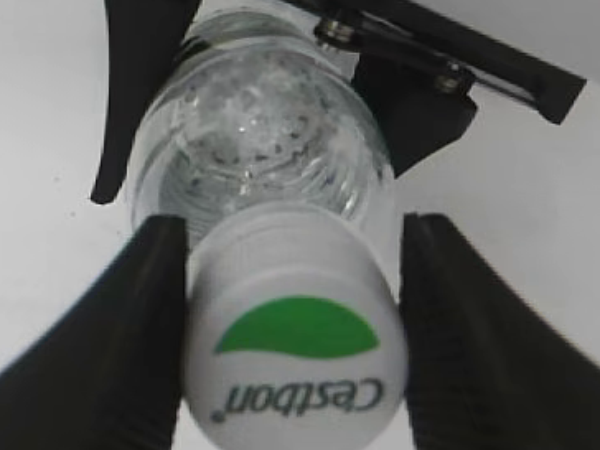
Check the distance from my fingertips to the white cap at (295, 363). 2.1cm
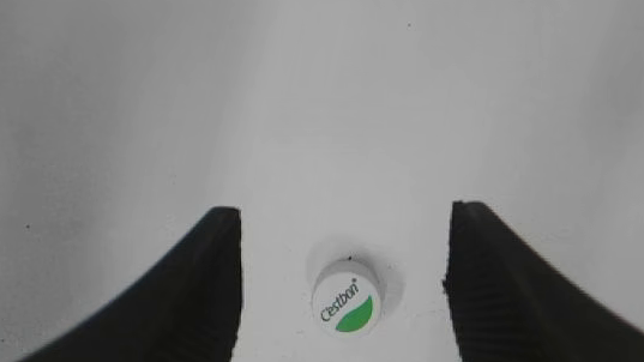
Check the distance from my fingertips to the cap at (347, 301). 14.3cm
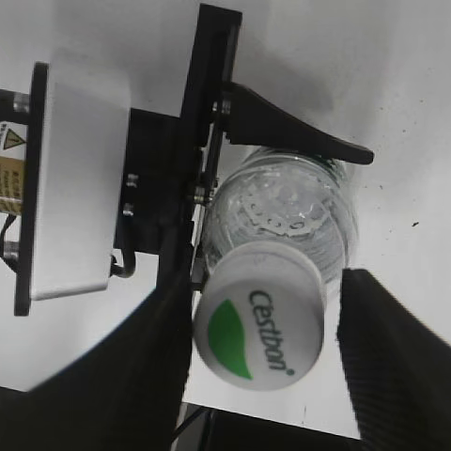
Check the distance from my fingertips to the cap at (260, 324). 1.3cm
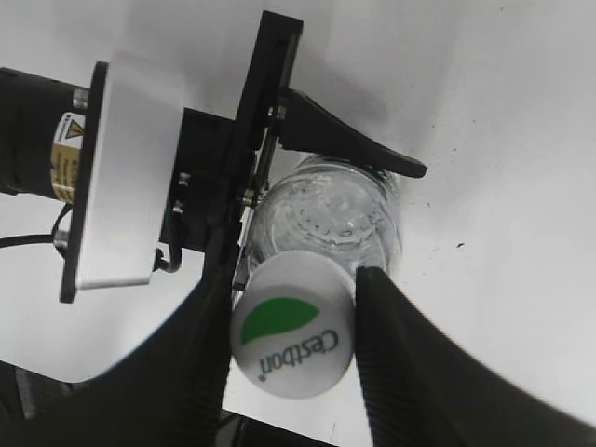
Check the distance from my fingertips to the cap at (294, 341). 2.1cm
